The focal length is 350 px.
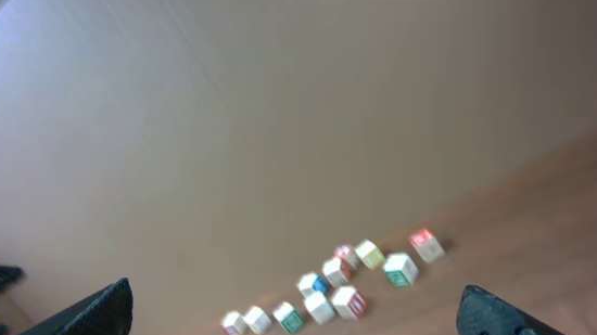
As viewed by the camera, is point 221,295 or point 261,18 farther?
point 221,295

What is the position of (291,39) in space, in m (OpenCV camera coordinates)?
(-0.011, -0.205, 0.566)

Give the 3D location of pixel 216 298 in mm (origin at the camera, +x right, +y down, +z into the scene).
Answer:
(-180, 288, 765)

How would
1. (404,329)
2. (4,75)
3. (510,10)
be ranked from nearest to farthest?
(404,329)
(510,10)
(4,75)

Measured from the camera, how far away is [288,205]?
2.170 feet

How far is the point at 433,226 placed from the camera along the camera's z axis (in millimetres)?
566

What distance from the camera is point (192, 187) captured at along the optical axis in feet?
2.25

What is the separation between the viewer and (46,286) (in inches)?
33.59

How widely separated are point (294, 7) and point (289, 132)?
201 millimetres

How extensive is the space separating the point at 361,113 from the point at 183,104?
1.038 feet

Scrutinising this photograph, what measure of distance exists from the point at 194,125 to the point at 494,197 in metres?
0.51

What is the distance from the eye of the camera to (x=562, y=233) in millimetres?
389

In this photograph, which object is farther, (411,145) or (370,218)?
(370,218)

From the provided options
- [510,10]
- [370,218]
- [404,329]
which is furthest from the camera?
[370,218]

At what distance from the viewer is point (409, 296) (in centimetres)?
45.3

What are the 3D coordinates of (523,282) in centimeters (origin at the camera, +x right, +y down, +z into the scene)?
(23.4, 12.0, 36.3)

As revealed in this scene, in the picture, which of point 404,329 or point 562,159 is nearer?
point 404,329

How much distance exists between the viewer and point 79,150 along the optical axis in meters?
0.71

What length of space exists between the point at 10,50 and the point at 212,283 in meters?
0.60

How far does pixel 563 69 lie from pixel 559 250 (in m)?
0.29

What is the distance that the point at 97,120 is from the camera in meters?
0.68

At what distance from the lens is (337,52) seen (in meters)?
0.56

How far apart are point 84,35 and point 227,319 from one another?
0.58 m
